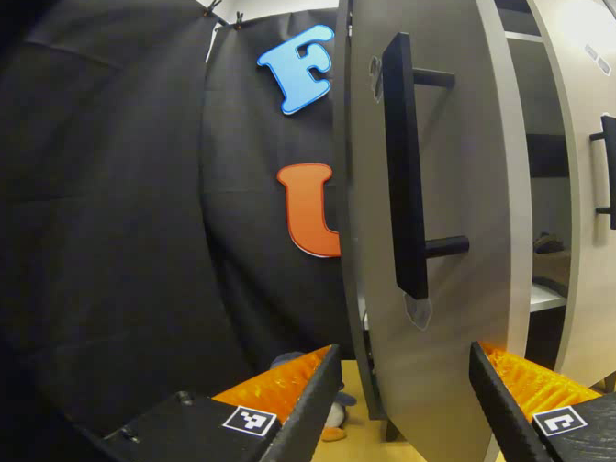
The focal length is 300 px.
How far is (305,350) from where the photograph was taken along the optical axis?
98.7 cm

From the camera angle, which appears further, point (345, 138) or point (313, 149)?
point (313, 149)

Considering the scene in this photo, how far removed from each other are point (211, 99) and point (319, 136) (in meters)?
0.396

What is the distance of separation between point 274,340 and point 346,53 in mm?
978

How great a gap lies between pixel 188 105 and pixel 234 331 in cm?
82.1

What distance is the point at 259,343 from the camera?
39.15 inches

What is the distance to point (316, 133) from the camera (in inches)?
33.81

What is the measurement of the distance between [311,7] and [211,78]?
447mm

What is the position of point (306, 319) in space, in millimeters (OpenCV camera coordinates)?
(-22, 333, 957)

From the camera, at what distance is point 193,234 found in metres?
0.821

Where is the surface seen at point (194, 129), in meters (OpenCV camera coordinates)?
(-0.370, -0.324, 0.798)

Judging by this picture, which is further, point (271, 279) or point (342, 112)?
point (271, 279)

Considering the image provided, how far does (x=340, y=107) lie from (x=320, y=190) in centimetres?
53.1

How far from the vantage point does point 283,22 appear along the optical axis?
0.790 metres

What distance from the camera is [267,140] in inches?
34.43

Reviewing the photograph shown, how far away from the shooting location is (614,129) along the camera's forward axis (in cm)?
13.9

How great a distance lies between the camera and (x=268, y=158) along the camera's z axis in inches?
34.70

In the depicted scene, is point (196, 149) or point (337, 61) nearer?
point (337, 61)

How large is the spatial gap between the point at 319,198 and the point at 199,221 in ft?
1.241

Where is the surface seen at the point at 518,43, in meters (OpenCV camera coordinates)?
(0.273, -0.322, 0.262)

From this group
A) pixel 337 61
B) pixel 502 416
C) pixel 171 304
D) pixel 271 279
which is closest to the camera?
pixel 502 416

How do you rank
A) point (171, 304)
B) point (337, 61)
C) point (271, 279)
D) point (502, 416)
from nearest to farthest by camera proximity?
point (502, 416) → point (337, 61) → point (171, 304) → point (271, 279)

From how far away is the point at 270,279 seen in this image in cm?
94.0
